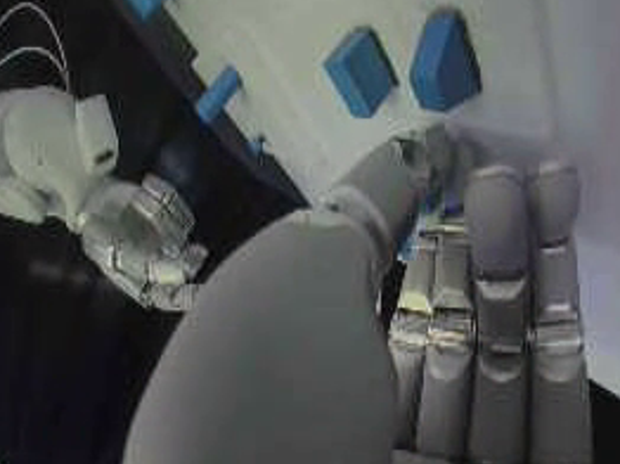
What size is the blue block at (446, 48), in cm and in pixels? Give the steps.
True size: about 2.2 cm
Edge pixels: (446, 10), (446, 110)
Apparent size = 110 - 10 = 100 px
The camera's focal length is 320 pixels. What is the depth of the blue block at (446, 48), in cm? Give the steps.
Depth = focal length * true size / apparent size = 320 * 2.2 / 100 = 7.0 cm
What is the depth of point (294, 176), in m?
0.37
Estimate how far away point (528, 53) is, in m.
0.06
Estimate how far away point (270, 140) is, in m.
0.30
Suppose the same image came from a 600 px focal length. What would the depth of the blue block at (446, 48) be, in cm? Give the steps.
Depth = focal length * true size / apparent size = 600 * 2.2 / 100 = 13.2 cm
